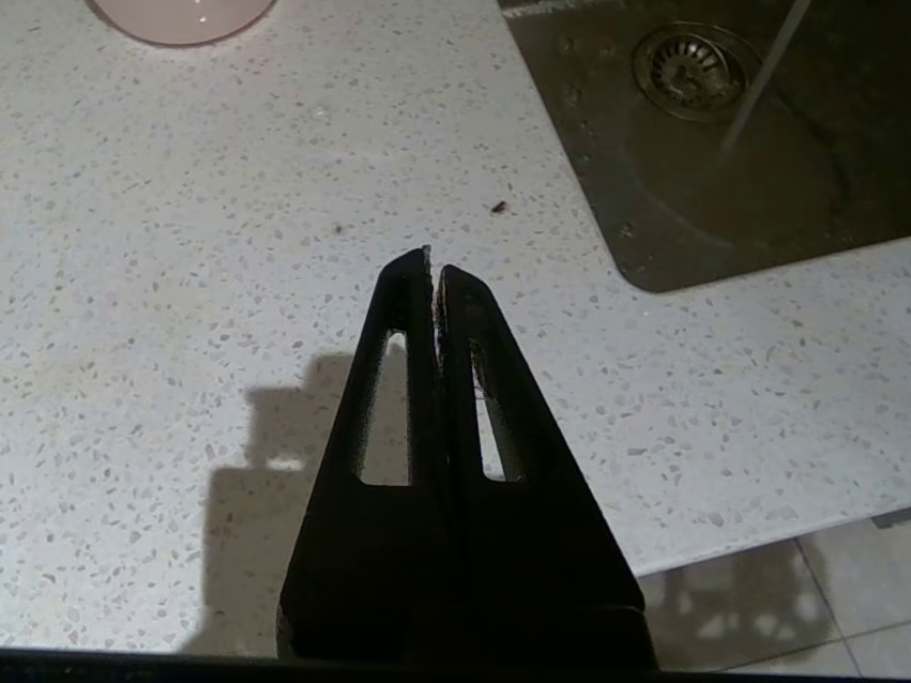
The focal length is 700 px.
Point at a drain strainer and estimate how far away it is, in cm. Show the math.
Pixel: (694, 60)
Opposite edges: (640, 43), (742, 94)
Size in pixels = √((742 - 640)² + (94 - 43)²) = 114 px
Physical size ≈ 10.1 cm
Depth = focal length × physical size / size in pixels = 700 × 10.1 / 114 = 62.0 cm
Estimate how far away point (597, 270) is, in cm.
29.3
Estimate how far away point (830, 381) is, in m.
0.27
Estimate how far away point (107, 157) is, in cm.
33.0
